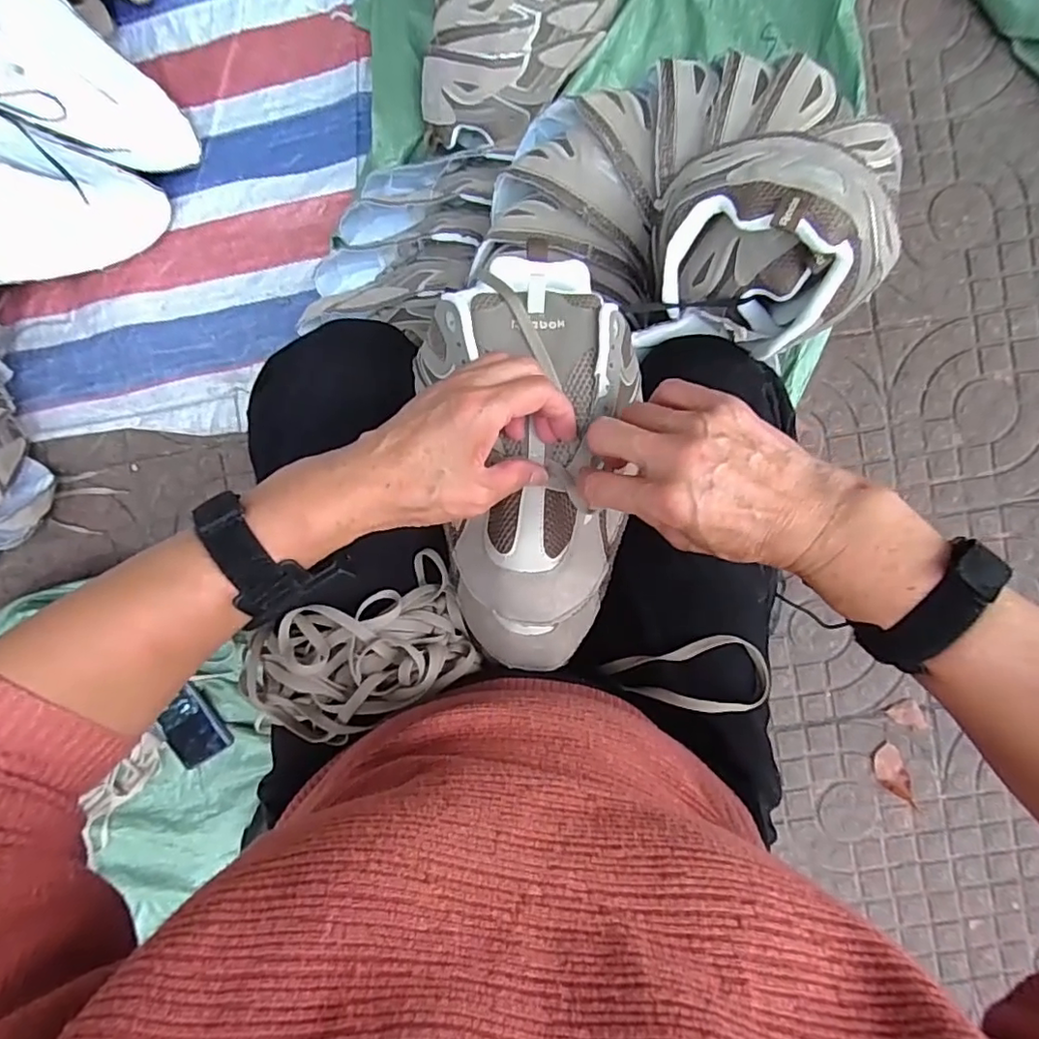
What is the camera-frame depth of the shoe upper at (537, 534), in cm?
39.0
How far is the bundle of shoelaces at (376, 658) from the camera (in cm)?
40.7
